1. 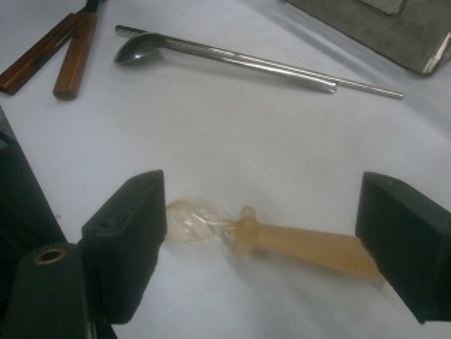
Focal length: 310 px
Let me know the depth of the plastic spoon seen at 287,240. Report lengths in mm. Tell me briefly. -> The depth is 152 mm.
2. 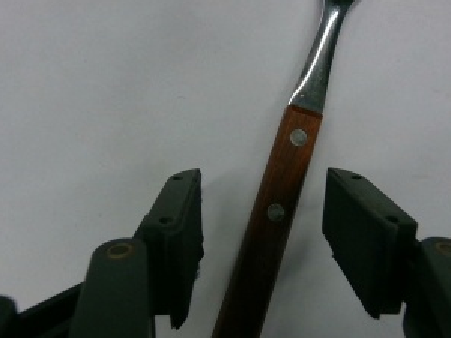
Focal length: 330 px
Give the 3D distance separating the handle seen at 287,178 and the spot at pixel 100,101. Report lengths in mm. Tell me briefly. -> approx 76 mm
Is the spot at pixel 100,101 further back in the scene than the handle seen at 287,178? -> Yep
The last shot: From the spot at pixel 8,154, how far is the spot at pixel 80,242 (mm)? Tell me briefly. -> ~44 mm
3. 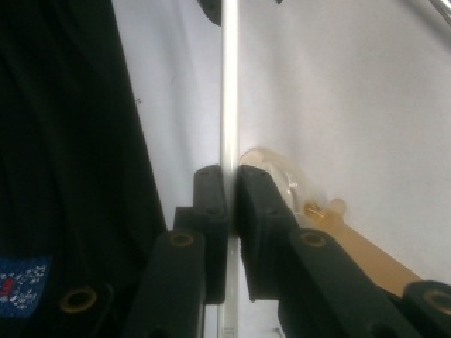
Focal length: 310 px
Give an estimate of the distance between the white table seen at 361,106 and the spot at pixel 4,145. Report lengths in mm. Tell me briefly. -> Somewhere around 221 mm.
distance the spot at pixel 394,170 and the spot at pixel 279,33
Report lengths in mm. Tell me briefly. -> It's about 97 mm.
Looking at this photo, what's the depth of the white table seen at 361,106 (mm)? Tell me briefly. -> Close to 170 mm.
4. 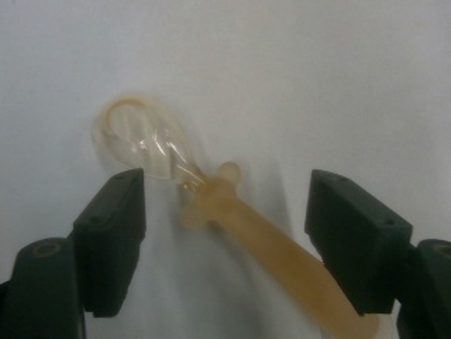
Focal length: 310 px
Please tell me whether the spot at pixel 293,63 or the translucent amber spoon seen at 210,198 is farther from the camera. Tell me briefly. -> The spot at pixel 293,63, by depth.
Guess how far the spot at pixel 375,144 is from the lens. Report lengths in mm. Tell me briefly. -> About 131 mm.
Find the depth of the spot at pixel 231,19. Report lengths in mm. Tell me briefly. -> Depth: 126 mm.
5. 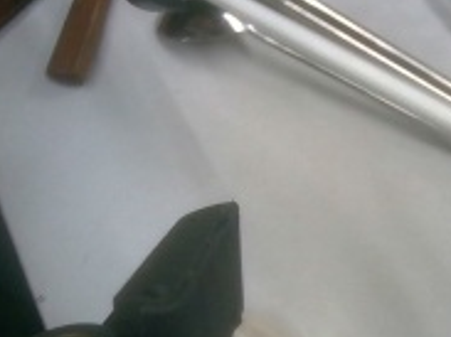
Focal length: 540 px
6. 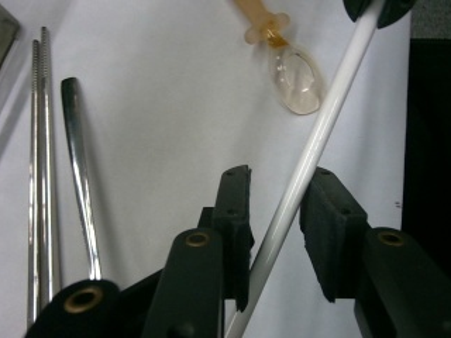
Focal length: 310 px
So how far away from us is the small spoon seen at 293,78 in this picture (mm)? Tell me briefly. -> It's about 171 mm away.
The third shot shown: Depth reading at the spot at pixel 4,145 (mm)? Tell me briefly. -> About 192 mm from the camera.
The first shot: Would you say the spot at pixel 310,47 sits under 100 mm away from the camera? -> Nope
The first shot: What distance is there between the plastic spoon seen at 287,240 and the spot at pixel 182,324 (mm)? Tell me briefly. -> Around 66 mm.
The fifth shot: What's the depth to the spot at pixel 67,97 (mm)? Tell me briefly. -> I'd say 266 mm.
